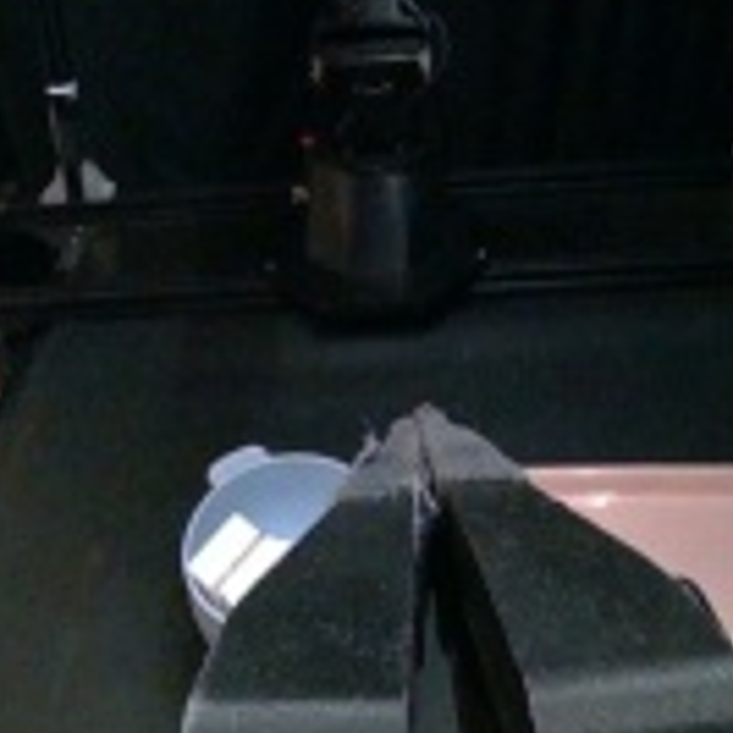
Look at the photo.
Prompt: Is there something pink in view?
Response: Yes, there is.

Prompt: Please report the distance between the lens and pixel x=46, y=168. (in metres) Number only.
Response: 0.951

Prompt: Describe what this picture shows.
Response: A dark gripper points over a dark work surface with a pale blue round container holding white pieces, a pink tray-like object to the right, and a black robot-like base at the back.

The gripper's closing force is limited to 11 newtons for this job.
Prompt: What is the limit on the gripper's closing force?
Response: 11 newtons

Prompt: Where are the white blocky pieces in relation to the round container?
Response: The white pieces are inside the round container.

